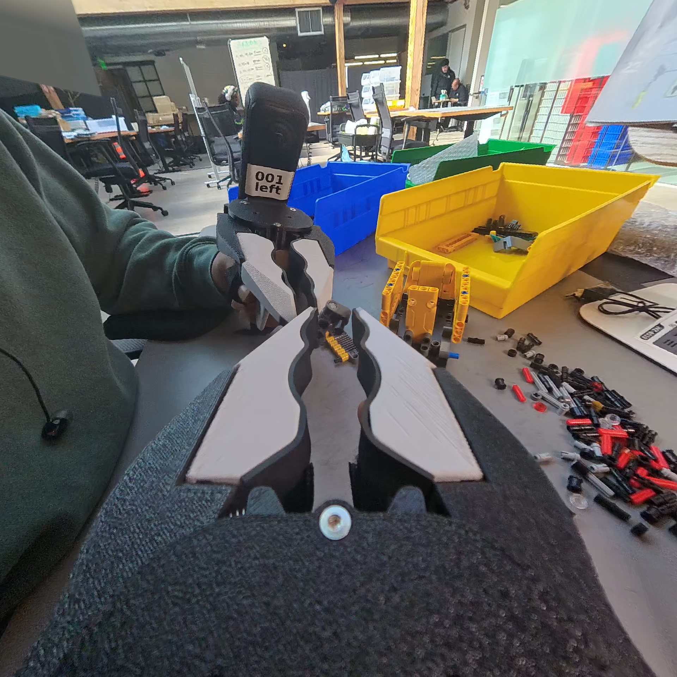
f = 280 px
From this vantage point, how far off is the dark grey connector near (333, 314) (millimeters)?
It's about 150 millimeters away.
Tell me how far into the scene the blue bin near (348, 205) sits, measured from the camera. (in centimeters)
Its depth is about 45.4 centimeters.
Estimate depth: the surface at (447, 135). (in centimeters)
465.7 centimeters, roughly.
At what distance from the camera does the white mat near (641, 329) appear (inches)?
Close to 11.3 inches.
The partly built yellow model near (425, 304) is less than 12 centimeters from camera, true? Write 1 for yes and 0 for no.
0
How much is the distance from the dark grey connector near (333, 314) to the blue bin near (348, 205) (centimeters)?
Approximately 36.4 centimeters.
